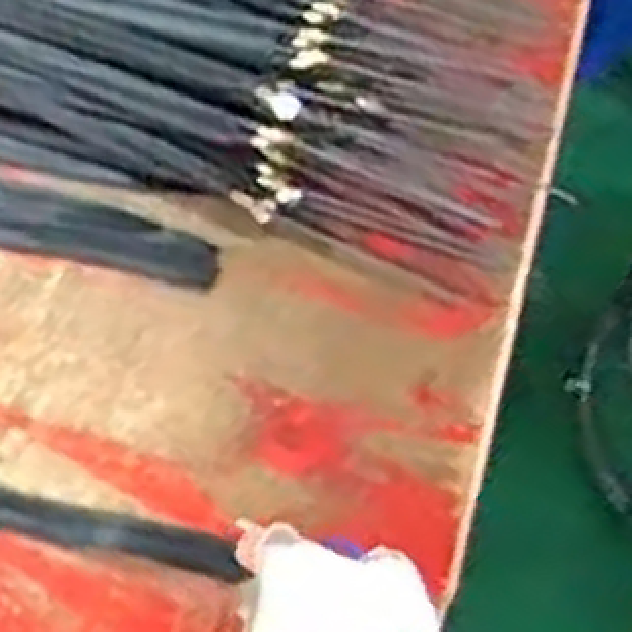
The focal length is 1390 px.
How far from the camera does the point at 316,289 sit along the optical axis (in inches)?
36.76

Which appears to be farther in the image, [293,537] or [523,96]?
[523,96]

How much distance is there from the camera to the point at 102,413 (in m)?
0.90

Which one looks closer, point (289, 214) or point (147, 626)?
point (147, 626)

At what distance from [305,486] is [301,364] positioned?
0.269 feet

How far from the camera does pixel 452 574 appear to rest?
0.85 m

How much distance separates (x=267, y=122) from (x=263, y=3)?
0.10m

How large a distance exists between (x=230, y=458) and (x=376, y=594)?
151mm

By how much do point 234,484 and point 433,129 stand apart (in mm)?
281

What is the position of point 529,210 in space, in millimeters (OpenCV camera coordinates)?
(143, -71, 937)

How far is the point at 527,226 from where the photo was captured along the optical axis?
93.7 centimetres

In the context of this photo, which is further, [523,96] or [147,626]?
[523,96]

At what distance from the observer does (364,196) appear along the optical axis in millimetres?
947

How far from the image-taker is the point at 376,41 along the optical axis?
3.171 feet

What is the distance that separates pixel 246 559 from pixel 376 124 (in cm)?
31.8

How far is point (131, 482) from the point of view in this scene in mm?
889

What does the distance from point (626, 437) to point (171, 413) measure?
89.0cm

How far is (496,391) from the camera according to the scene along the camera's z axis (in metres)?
0.91

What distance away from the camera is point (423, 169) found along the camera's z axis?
95.2cm

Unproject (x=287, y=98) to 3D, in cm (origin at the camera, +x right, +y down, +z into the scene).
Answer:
(-1.9, -15.0, 94.7)

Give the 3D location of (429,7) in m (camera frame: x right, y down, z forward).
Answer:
(0.082, -0.220, 0.981)
